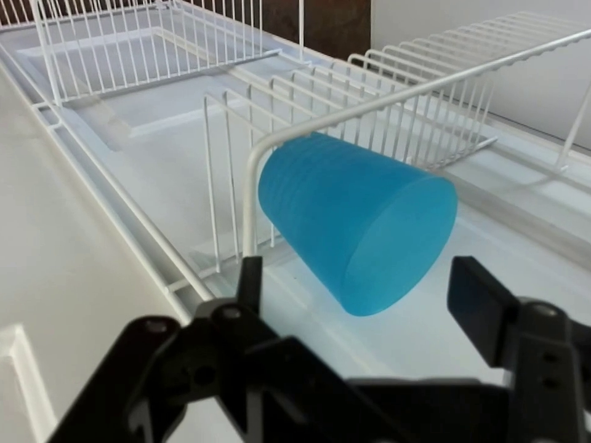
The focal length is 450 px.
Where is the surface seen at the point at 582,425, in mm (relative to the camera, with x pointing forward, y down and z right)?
(75, 33, 46)

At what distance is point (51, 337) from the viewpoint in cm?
23.4

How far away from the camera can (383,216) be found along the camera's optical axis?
0.184m

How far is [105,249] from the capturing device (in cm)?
29.0

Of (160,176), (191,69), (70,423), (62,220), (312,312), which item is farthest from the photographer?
(191,69)

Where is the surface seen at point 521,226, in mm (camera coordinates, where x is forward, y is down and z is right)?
(324, 4, 158)

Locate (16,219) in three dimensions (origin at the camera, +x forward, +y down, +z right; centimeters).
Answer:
(31.4, -0.1, -19.9)

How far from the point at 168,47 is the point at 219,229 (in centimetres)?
42.6

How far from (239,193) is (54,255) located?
13.6cm

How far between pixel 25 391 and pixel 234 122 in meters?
0.302

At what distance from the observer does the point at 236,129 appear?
43.4 cm

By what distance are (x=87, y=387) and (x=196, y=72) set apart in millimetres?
524

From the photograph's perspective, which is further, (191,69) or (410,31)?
(410,31)

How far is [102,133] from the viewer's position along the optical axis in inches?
16.80

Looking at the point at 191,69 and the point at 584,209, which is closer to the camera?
the point at 584,209

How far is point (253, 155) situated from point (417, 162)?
0.846 feet

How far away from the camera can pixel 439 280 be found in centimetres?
28.5

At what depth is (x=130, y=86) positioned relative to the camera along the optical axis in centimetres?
50.6

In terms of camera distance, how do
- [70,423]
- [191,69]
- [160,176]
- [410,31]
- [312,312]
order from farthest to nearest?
[410,31], [191,69], [160,176], [312,312], [70,423]

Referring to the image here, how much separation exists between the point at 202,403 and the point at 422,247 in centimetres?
12.7

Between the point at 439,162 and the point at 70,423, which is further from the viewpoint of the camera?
the point at 439,162

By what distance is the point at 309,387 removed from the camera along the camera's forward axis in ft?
0.280

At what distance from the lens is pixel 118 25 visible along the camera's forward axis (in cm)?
72.2
